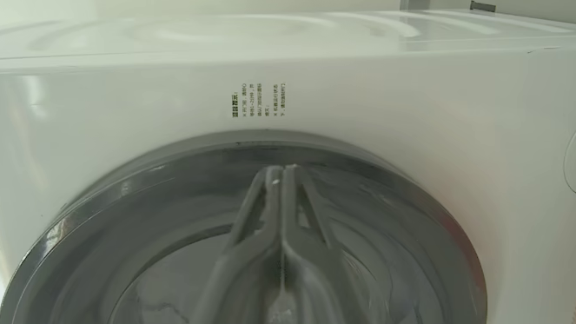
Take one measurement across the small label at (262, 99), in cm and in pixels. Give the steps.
Actual size ≈ 5.0 cm
Opposite edges: (229, 99), (286, 99)
Size in pixels = 286 - 229 = 57 px
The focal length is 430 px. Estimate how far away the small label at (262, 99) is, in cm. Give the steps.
Depth = focal length * actual size / size in pixels = 430 * 5.0 / 57 = 37.7 cm
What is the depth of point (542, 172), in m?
0.453
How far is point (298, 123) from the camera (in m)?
0.393
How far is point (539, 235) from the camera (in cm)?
48.3
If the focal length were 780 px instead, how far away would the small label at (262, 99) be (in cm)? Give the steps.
Depth = focal length * actual size / size in pixels = 780 * 5.0 / 57 = 68.4 cm
